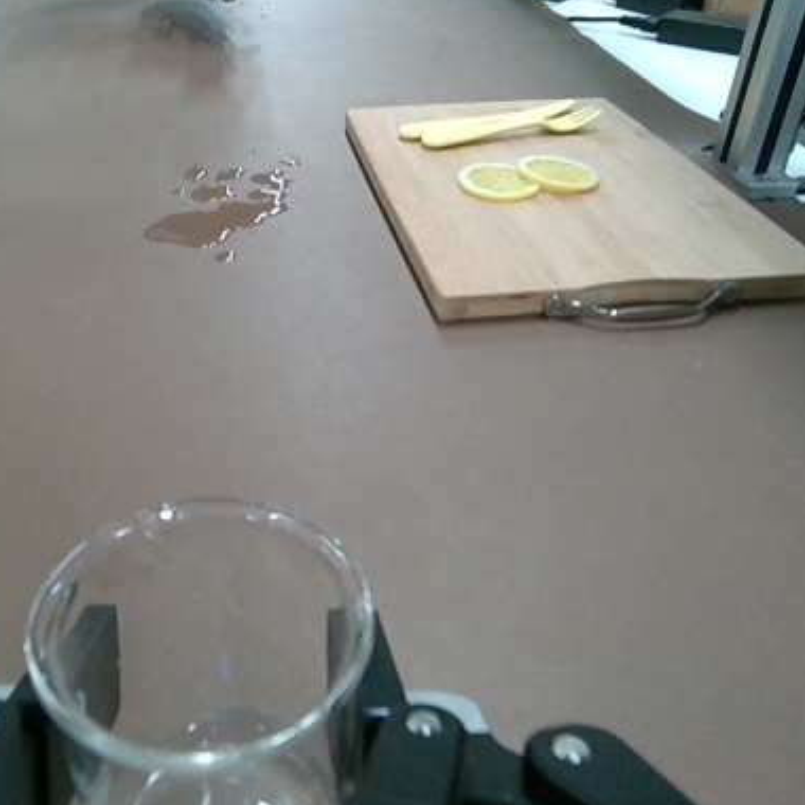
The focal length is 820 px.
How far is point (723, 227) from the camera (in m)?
0.521
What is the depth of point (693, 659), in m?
0.284
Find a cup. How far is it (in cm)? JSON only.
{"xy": [246, 767], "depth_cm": 11.2}
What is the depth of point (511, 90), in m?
0.817
